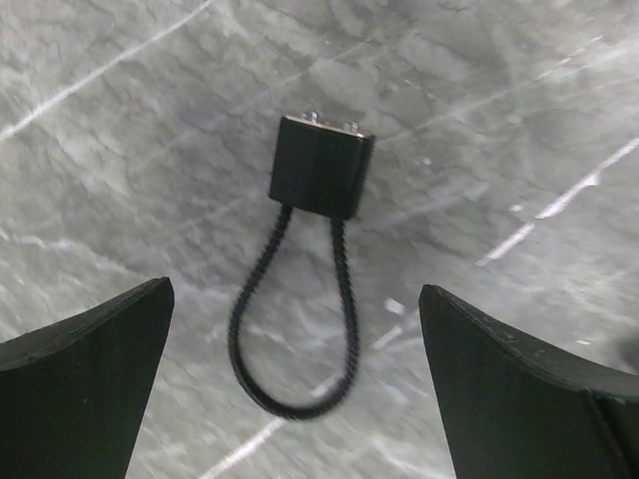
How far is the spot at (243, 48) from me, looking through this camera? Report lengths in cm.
16.5 centimetres or so.
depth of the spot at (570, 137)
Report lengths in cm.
14.7 centimetres or so.
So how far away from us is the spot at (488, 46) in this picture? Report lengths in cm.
Roughly 14.5 centimetres.
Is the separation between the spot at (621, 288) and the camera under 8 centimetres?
no
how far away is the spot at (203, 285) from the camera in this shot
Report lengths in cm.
The camera is 20.1 centimetres from the spot at (203, 285).
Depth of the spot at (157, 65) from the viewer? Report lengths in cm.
I'd estimate 17.6 centimetres.
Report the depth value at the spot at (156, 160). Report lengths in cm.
Its depth is about 18.8 centimetres.
